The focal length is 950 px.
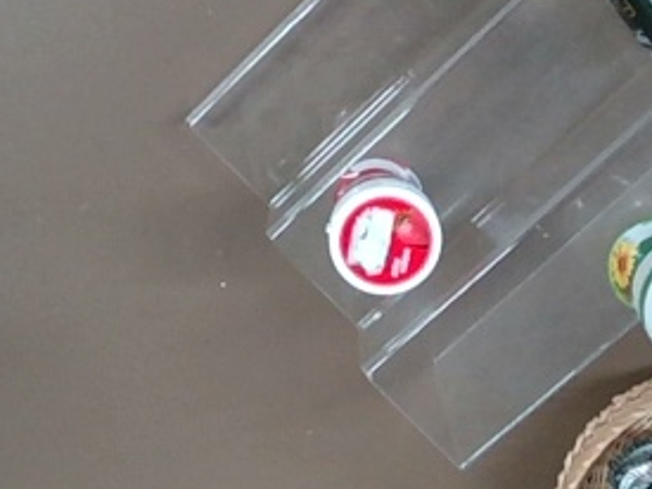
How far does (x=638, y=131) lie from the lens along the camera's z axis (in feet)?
1.651

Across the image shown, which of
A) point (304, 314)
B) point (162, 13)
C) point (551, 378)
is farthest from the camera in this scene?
point (304, 314)

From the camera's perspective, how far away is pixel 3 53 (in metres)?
0.588

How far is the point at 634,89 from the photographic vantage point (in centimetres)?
58.5

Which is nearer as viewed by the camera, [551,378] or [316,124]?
[551,378]

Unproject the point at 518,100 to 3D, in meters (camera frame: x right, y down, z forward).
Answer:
(0.122, -0.091, 0.591)

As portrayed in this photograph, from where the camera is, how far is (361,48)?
22.93 inches

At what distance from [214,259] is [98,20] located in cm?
17.0

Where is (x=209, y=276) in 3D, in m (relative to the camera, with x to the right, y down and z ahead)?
(-0.077, 0.021, 0.627)

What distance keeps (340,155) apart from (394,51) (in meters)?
0.074

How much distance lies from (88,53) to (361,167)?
0.226 m

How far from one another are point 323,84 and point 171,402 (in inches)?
9.50

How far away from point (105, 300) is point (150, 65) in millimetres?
160

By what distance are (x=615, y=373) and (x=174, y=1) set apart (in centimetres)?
38.6

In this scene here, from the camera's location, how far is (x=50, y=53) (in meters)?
0.587

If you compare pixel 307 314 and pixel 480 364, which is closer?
pixel 480 364

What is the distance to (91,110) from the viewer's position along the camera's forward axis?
1.962 feet

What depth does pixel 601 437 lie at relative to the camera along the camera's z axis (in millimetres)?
619

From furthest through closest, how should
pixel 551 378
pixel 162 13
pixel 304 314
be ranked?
pixel 304 314, pixel 162 13, pixel 551 378

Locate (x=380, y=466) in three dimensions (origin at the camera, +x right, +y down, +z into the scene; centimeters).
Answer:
(3.8, 15.4, 66.3)

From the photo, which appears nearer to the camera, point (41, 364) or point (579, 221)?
point (579, 221)

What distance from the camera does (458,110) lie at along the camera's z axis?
0.592 meters

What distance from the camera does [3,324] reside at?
641mm
